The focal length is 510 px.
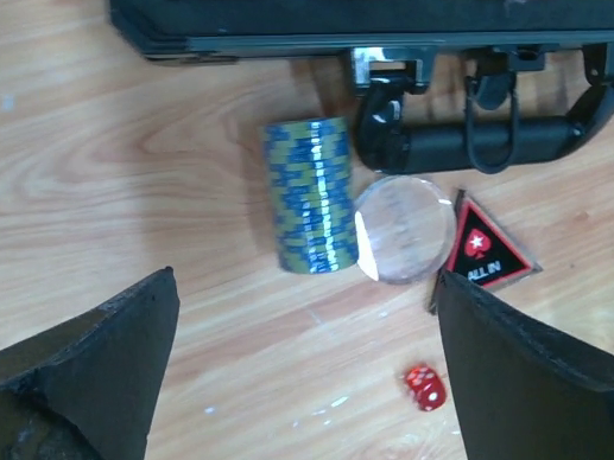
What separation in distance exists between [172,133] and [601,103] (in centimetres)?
20.7

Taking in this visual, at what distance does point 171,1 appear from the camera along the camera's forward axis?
179mm

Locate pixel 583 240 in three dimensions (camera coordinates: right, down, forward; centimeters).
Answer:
(16.4, 0.6, 30.2)

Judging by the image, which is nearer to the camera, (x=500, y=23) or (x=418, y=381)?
(x=500, y=23)

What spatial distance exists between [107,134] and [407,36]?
137 mm

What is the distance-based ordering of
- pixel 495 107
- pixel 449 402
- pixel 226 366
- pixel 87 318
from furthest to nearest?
pixel 449 402 > pixel 226 366 > pixel 495 107 > pixel 87 318

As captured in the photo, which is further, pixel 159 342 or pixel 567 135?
pixel 567 135

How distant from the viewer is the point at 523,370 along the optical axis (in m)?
0.09

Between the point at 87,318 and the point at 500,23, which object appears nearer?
the point at 87,318

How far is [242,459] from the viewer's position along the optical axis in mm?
277

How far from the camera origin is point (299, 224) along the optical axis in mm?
222

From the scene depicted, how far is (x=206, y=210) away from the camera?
0.25m

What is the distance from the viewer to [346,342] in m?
0.28

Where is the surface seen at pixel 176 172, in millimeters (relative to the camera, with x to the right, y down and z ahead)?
(-61, -27, 241)

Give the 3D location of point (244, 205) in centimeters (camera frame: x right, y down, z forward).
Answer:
(-3.1, -1.2, 25.1)

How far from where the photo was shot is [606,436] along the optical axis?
66 millimetres

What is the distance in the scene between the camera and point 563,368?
0.08 meters

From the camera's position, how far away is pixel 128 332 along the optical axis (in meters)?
0.11

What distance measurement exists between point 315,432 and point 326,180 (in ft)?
0.48

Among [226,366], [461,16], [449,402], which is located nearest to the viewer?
[461,16]

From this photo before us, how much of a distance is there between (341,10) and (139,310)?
13.7cm

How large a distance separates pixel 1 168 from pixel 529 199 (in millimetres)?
267

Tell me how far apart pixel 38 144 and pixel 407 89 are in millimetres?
162
